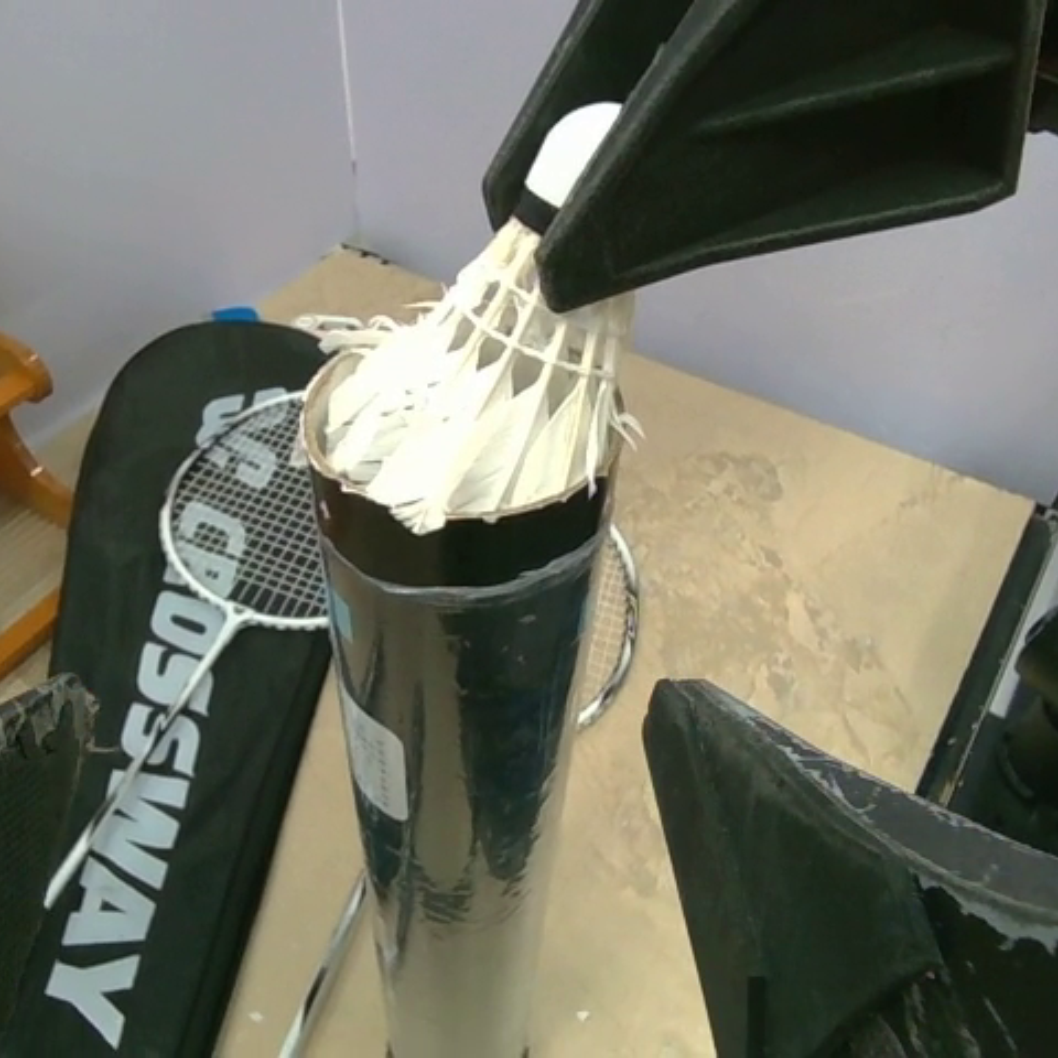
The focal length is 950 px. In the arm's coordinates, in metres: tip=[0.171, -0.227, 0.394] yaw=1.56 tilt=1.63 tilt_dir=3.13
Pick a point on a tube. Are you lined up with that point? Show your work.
Tube: pixel (459, 750)
Spot straight below the gripper: below the picture
Gap right in the picture ≈ 0.011 m
Gap up in the picture ≈ 0.036 m
Picture right, in the arm's axes = (cos(yaw), sin(yaw)) = (cos(1.56), sin(1.56)) = (0.011, 1.000)
Picture up, in the arm's axes = (-sin(yaw), cos(yaw)) = (-1.000, 0.011)
Move = gap right × picture right + gap up × picture up = 0.011 × (0.011, 1.000) + 0.036 × (-1.000, 0.011) = (-0.036, 0.011) m
Goal = tip + move = (0.171, -0.227) + (-0.036, 0.011) = (0.135, -0.216) m
Length of the move = √((-0.036)² + 0.011²) = 0.038 m
Lined up (within 0.02 m)? 0.038 ≥ 0.02, so no
